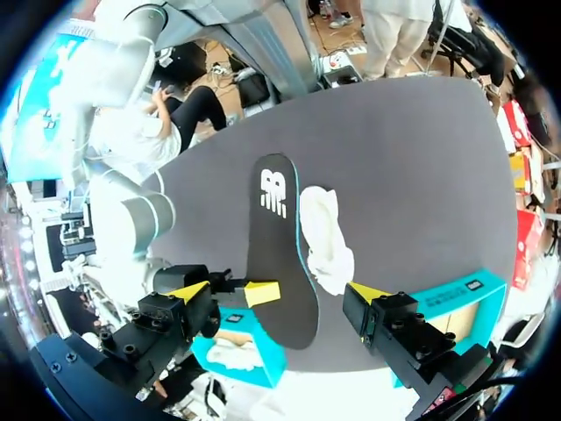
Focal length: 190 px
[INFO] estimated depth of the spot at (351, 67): 74.8cm.
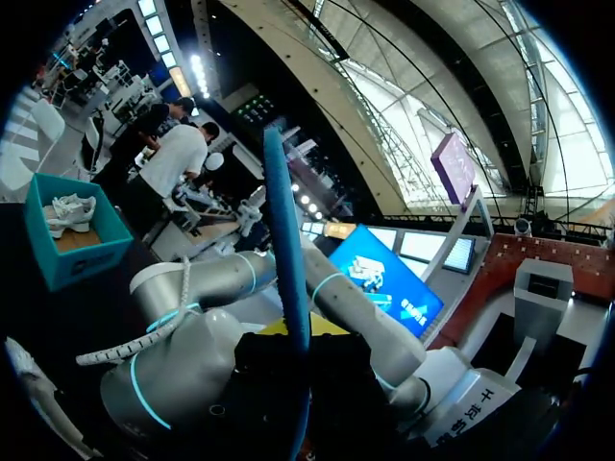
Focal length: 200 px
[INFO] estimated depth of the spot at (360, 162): 538.6cm.
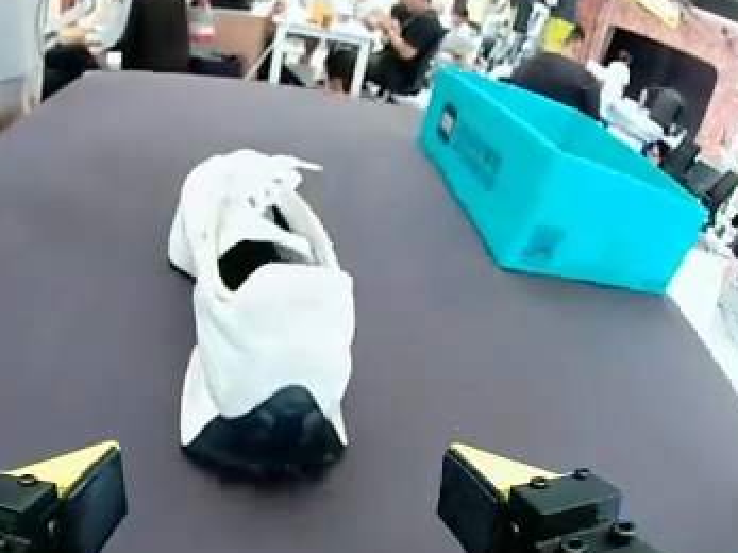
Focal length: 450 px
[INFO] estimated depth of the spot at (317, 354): 18.2cm.
